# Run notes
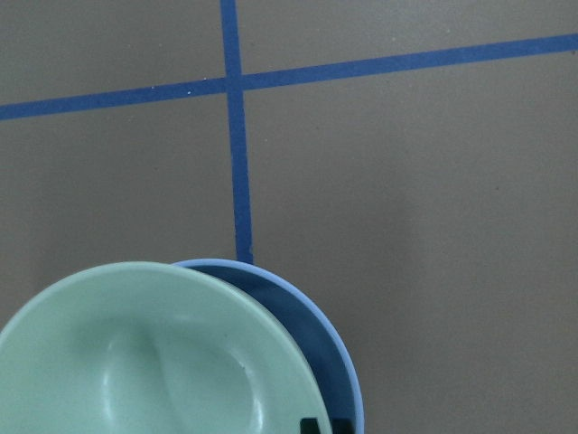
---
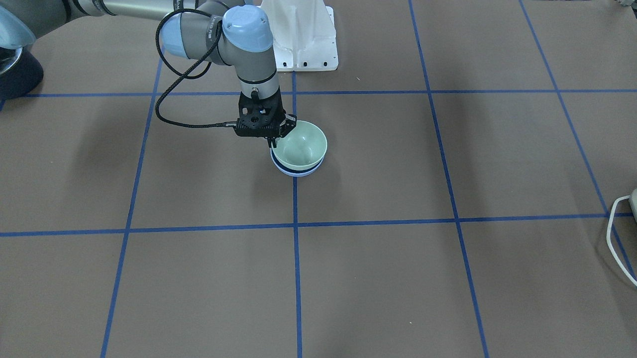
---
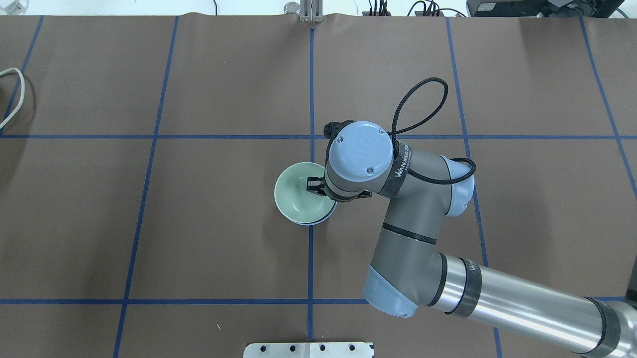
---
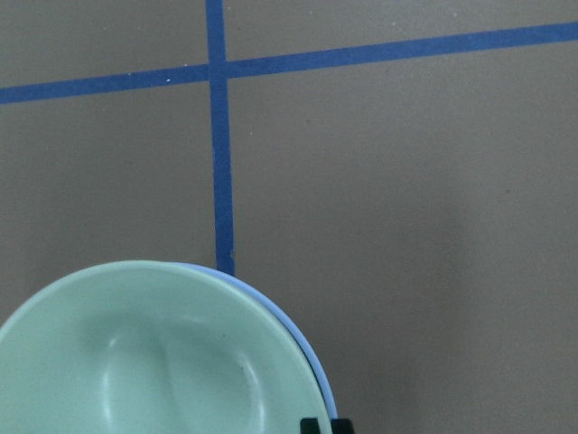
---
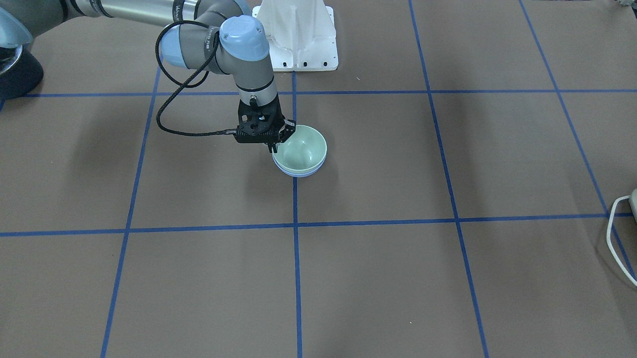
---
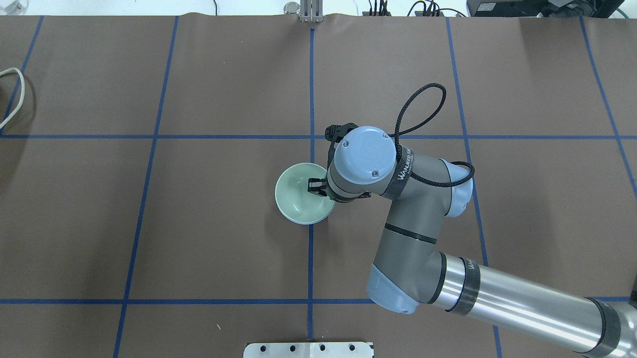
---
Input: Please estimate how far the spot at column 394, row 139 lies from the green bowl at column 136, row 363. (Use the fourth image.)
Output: Between the spot at column 394, row 139 and the green bowl at column 136, row 363, the distance is 17.3cm.
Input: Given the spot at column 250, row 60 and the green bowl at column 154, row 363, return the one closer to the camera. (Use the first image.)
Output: Comparing the spot at column 250, row 60 with the green bowl at column 154, row 363, the nearer to the camera is the green bowl at column 154, row 363.
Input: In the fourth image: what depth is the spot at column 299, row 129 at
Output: The camera depth at the spot at column 299, row 129 is 23.2cm.
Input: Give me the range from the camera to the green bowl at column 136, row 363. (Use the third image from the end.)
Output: Seen from the camera, the green bowl at column 136, row 363 lies at a depth of 19.9cm.
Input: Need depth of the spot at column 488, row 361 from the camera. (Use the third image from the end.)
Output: The distance between the lens and the spot at column 488, row 361 is 20.9cm.
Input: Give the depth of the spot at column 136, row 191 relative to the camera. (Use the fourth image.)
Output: Measured from the camera, the spot at column 136, row 191 is 23.9cm away.
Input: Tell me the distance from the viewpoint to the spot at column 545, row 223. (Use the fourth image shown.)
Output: The distance between the lens and the spot at column 545, row 223 is 21.2cm.
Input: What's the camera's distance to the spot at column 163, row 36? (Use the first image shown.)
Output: The camera sees the spot at column 163, row 36 at a depth of 26.0cm.
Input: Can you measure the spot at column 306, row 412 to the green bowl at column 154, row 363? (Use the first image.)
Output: The Euclidean distance from the spot at column 306, row 412 to the green bowl at column 154, row 363 measures 8.0cm.
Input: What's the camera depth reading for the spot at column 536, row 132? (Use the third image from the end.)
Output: The camera is separated from the spot at column 536, row 132 by 21.7cm.
